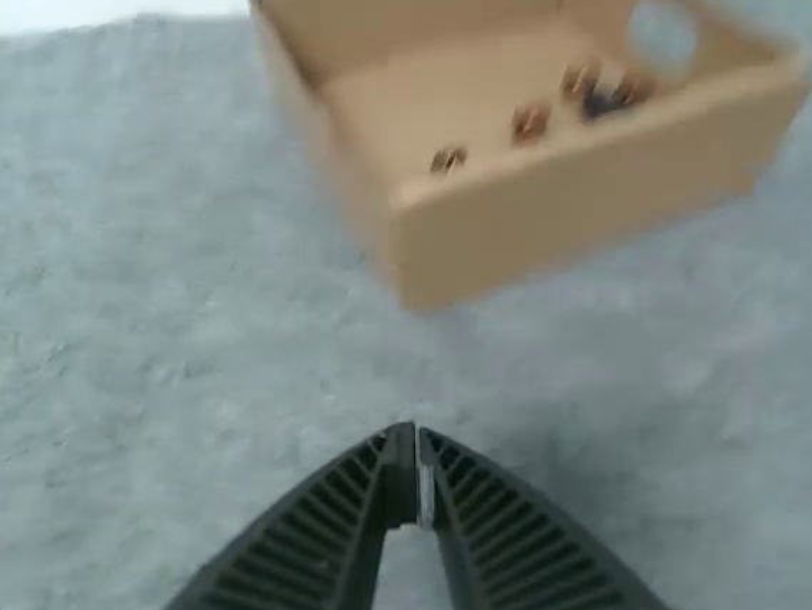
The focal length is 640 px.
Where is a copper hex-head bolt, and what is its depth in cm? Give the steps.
Pixel: (451, 153)
Endpoints: (431, 167), (466, 150)
Size in pixels = sqrt((466 - 431)^2 + (167 - 150)^2) = 39 px
Real size ≈ 1.9 cm
Distance = focal length * real size / size in pixels = 640 * 1.9 / 39 = 31.2 cm
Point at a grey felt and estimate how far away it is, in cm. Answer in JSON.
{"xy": [702, 383], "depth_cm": 24.3}
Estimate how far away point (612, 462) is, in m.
0.224
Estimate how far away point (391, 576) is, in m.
0.202
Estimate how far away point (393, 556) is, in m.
0.206
